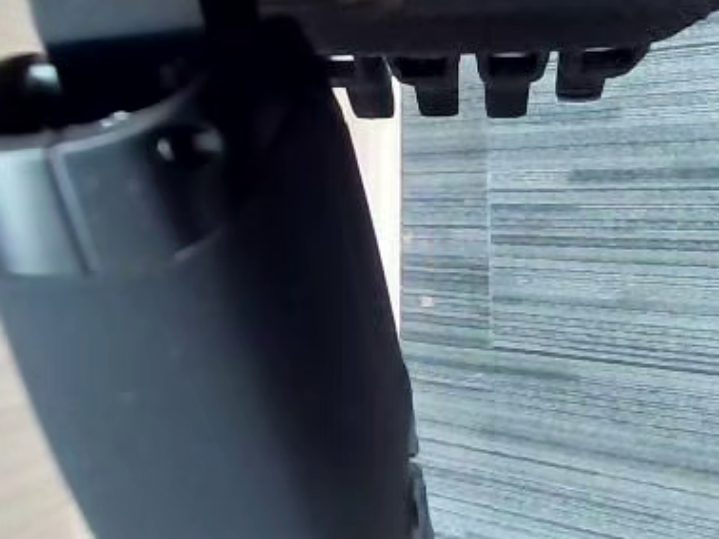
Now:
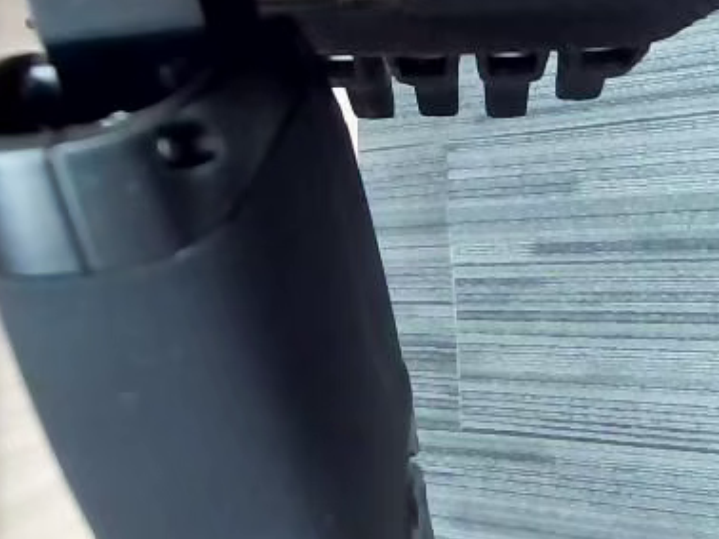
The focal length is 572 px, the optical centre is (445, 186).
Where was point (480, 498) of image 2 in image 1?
[506, 412]
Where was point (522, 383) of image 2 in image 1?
[552, 305]
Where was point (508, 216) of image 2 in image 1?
[547, 142]
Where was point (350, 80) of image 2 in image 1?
on the gripper
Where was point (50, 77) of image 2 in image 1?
on the gripper
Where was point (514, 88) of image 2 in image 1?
on the gripper
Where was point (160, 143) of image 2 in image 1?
on the gripper
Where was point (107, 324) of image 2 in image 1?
on the gripper
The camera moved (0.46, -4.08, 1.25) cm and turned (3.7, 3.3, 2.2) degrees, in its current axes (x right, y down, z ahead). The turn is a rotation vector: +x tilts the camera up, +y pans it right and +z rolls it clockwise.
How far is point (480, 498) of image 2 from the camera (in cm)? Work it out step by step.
Same point in image 1: (506, 412)
Lens distortion: small
Without the rotation = (506, 412) rotated by (-3.7, -3.3, -2.2) degrees = (484, 453)
Shift in y = 453 - 498 = -45 px
Pixels from centre = 453 - 186 = 267 px
Depth = (focal length × move down - pixels from centre × move ahead) / shift = (572 × (-4.08) - 267 × 1.25) / (-45) = (-2333.76 - 333.75) / (-45) = -2667.51 / (-45) = 59.3 cm
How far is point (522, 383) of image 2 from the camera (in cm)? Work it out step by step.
Same point in image 1: (552, 305)
Lens distortion: small
Without the rotation = (552, 305) rotated by (-3.7, -3.3, -2.2) degrees = (525, 339)
Shift in y = 339 - 383 = -44 px
Pixels from centre = 339 - 186 = 153 px
Depth = (focal length × move down - pixels from centre × move ahead) / shift = (572 × (-4.08) - 153 × 1.25) / (-44) = (-2333.76 - 191.25) / (-44) = -2525.01 / (-44) = 57.4 cm
